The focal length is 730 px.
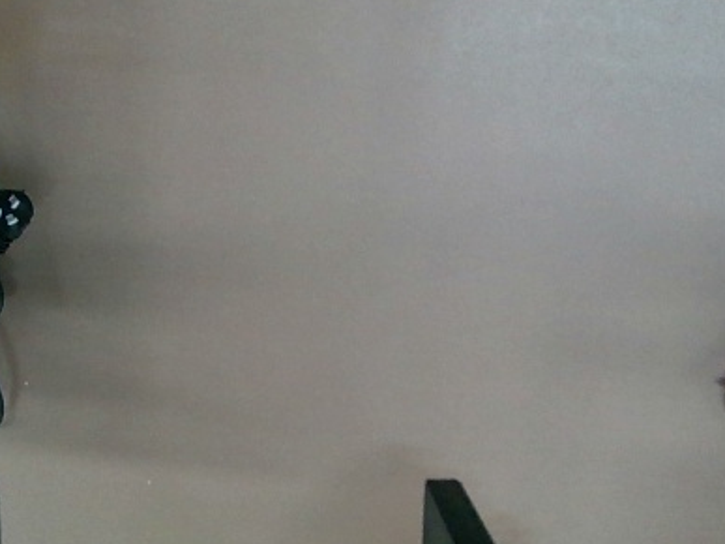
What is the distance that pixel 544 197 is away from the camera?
0.62m

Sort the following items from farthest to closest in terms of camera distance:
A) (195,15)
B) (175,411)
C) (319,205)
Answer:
(175,411) > (319,205) > (195,15)

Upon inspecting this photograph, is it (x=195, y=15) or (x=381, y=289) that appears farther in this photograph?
(x=381, y=289)

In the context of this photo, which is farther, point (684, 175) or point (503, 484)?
point (503, 484)

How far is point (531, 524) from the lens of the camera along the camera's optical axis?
70.0 centimetres

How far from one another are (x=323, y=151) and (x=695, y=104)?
0.30 meters

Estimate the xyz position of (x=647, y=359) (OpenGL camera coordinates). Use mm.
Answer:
(246, -75, -665)

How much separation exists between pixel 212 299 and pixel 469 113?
0.876 feet

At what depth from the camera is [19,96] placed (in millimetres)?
570

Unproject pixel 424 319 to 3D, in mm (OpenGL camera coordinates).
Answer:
(52, -41, -642)

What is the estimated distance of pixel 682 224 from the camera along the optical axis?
2.079 ft

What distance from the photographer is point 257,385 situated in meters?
0.65

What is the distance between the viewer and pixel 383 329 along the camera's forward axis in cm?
64.3

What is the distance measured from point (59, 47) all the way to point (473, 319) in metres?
0.42

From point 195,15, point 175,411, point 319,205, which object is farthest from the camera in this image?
point 175,411

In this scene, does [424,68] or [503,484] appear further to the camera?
[503,484]

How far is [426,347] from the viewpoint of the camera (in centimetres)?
65.0

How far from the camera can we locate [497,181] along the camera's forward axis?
61.2cm

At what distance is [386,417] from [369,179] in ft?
0.71

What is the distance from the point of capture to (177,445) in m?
0.66

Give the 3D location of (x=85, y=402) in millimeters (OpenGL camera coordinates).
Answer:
(-253, -119, -647)

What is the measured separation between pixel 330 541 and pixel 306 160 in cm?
35.8

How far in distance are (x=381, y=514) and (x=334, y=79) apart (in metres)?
0.40
